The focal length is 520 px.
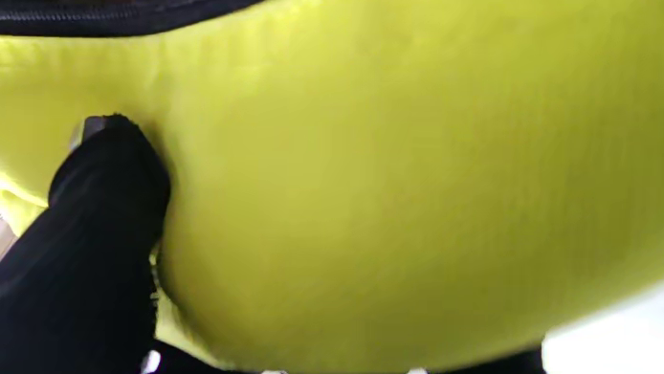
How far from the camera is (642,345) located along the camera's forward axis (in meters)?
0.520

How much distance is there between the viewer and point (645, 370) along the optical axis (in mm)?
517

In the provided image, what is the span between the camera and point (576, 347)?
522mm

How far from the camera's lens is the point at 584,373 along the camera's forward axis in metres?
0.518

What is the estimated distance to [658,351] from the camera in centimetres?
51.9
